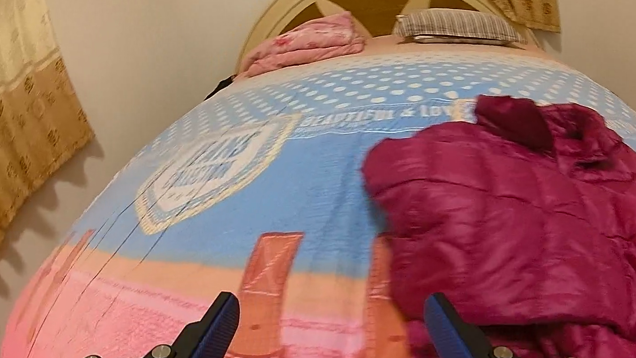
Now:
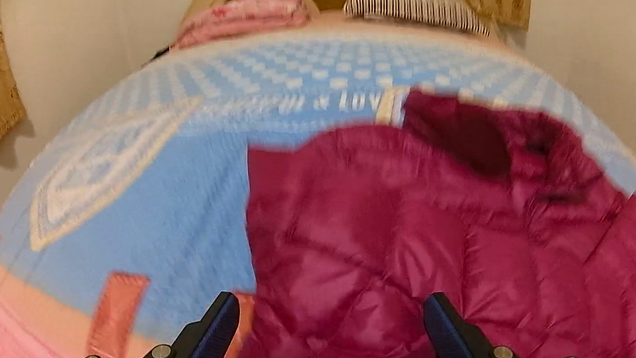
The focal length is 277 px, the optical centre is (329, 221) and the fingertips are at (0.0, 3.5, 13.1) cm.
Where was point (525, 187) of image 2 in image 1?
[567, 160]
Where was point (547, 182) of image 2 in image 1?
[583, 155]
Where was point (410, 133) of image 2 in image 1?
[482, 128]
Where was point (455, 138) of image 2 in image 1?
[514, 130]
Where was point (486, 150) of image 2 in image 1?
[536, 134]
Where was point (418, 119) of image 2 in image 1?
[485, 118]
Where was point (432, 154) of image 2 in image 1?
[501, 142]
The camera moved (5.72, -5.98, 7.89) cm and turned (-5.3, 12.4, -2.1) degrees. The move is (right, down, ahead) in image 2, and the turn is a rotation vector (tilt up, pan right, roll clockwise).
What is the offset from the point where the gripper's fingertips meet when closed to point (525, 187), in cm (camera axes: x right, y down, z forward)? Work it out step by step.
Same point in image 1: (567, 160)
Lens distortion: too large to triangulate
Depth ≈ 21.5 cm
Right of the camera ≈ 18.8 cm
Down from the camera ≈ -3.3 cm
Offset = (right, down, depth) - fingertips = (18.8, -3.3, 21.5) - (0.0, 3.5, 13.1) = (18.8, -6.8, 8.4) cm
Would the fingertips close on that exact spot? no
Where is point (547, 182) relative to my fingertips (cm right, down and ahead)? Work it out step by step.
Same point in image 1: (583, 155)
Lens distortion: too large to triangulate
Depth ≈ 21.4 cm
Right of the camera ≈ 22.2 cm
Down from the camera ≈ -4.0 cm
Offset = (right, down, depth) - fingertips = (22.2, -4.0, 21.4) - (0.0, 3.5, 13.1) = (22.2, -7.5, 8.3) cm
Would the fingertips close on that exact spot? no
